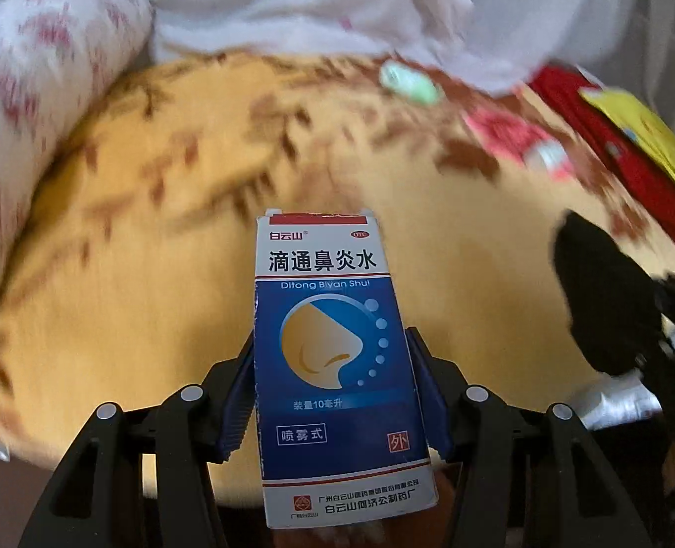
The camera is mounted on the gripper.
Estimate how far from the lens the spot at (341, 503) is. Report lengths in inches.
Maybe 2.7 inches.
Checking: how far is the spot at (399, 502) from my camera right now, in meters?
Looks like 0.071 meters.
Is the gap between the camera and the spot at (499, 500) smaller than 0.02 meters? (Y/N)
N
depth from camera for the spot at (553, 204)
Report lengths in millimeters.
It's roughly 293 millimeters from the lens.
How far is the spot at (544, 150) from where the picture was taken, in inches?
That's 12.4 inches.
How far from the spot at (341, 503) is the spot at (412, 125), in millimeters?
Somewhere around 382 millimeters.
